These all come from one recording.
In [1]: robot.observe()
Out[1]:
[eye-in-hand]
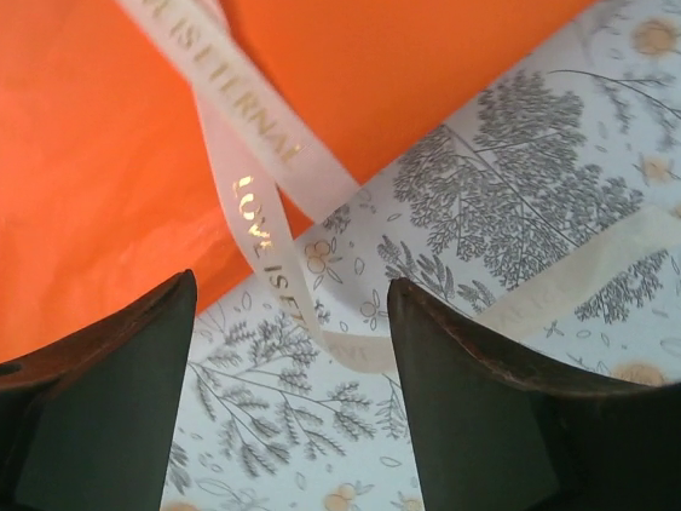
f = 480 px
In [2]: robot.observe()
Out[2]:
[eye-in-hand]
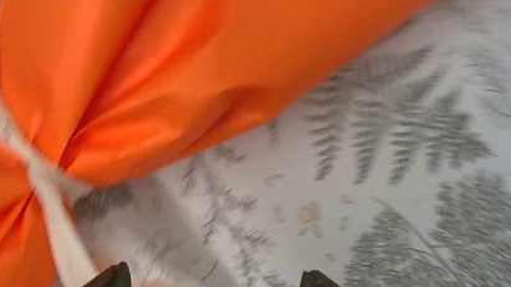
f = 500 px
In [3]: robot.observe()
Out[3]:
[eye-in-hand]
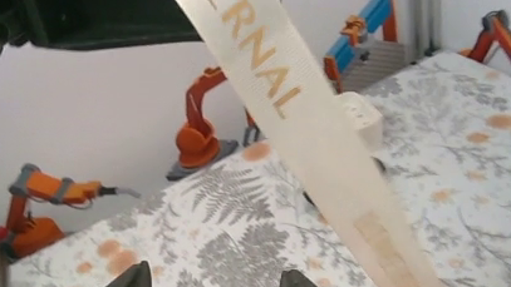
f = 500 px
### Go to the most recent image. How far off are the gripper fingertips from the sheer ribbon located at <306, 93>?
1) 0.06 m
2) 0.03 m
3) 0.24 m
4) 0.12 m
1)

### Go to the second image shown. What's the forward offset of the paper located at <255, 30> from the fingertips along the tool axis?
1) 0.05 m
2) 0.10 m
2)

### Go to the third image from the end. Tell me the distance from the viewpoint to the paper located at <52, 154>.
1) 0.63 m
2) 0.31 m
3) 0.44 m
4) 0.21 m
4)

